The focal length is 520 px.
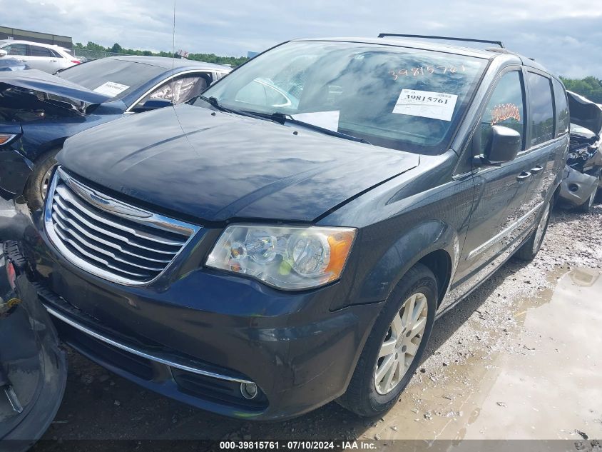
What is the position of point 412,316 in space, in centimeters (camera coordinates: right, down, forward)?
(57, 46, 262)

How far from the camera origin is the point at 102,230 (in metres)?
2.11

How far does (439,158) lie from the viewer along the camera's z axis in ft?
8.51

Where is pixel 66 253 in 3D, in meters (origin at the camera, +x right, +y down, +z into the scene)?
(-1.01, 0.12, 2.22)

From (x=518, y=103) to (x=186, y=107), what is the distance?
2.30 metres

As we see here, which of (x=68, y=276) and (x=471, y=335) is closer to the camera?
(x=68, y=276)

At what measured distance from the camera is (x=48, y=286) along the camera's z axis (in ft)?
7.80

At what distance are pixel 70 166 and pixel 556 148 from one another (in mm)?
3962

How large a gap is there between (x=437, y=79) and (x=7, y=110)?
3.42 metres

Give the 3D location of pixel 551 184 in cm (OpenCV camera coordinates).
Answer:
(232, -38, 478)

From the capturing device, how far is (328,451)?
2426mm

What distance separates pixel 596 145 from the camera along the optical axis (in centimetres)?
777

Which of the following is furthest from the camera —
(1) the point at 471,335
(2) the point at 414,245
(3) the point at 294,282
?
(1) the point at 471,335

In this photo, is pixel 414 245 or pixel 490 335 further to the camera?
pixel 490 335

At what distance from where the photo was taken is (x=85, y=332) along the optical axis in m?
2.13

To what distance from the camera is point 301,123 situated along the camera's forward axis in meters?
3.00

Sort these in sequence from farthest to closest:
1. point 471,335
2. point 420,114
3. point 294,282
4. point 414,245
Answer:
1. point 471,335
2. point 420,114
3. point 414,245
4. point 294,282

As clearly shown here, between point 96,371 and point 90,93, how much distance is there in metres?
2.77

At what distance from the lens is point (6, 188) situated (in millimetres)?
4150

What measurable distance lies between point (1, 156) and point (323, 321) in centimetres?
335

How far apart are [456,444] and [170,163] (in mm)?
1973

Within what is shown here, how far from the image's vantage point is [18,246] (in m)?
2.42
